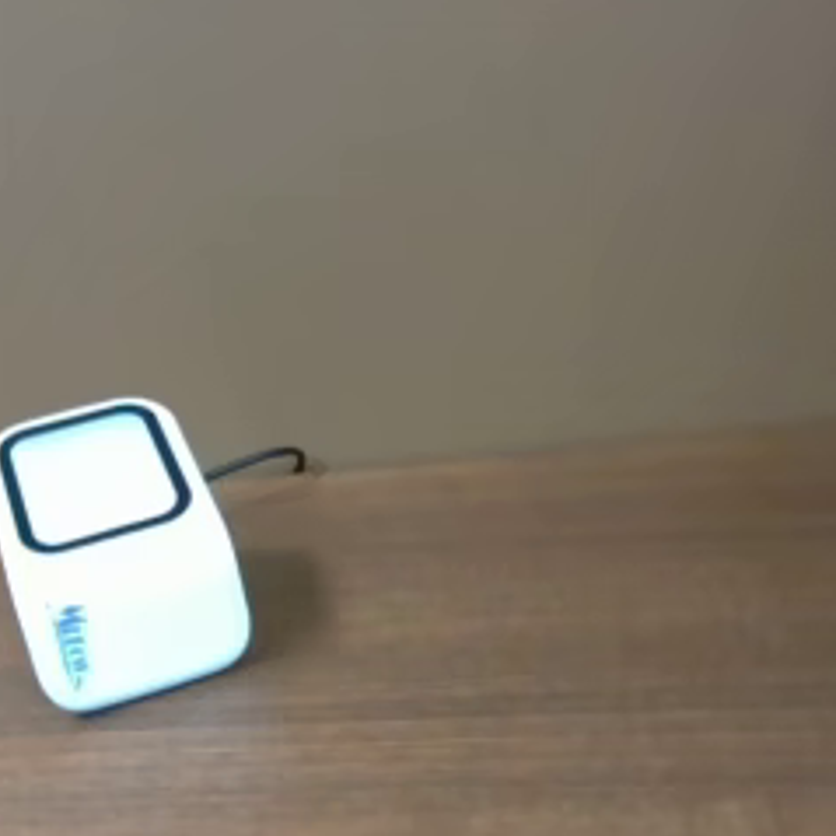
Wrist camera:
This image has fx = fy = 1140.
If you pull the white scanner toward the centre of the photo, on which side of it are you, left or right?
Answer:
right
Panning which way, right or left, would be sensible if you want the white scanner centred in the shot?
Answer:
left
